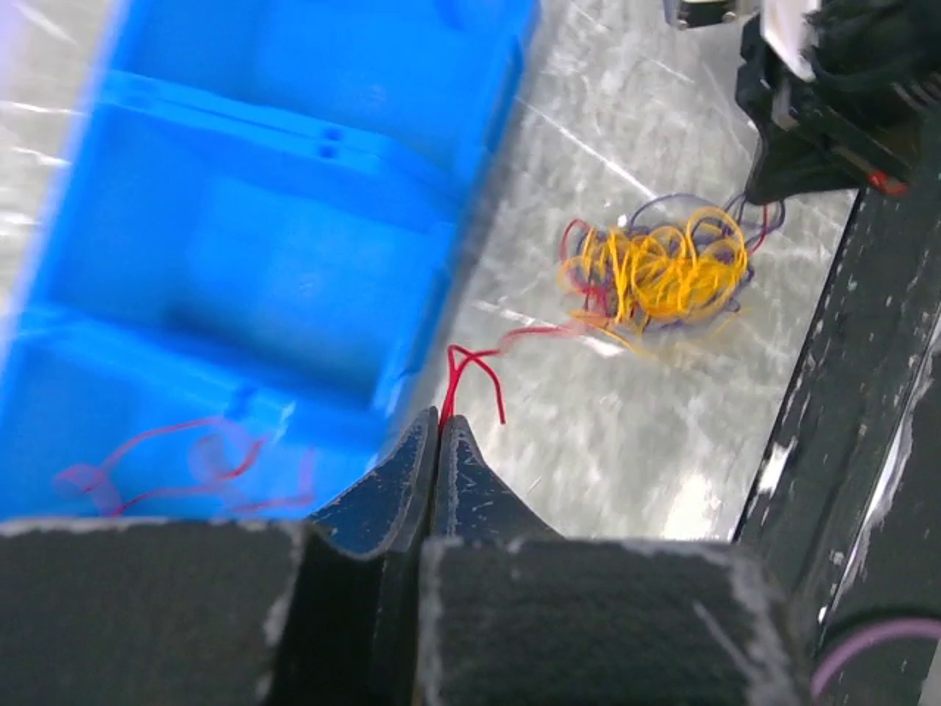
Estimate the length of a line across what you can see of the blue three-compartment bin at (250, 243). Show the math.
Physical size ≈ 24.6 cm
Edges: (62, 187), (438, 317)
Size in pixels = √((438 − 62)² + (317 − 187)²) = 398 px
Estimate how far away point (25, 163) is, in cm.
50.3
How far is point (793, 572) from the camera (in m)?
0.353
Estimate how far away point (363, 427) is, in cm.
34.5
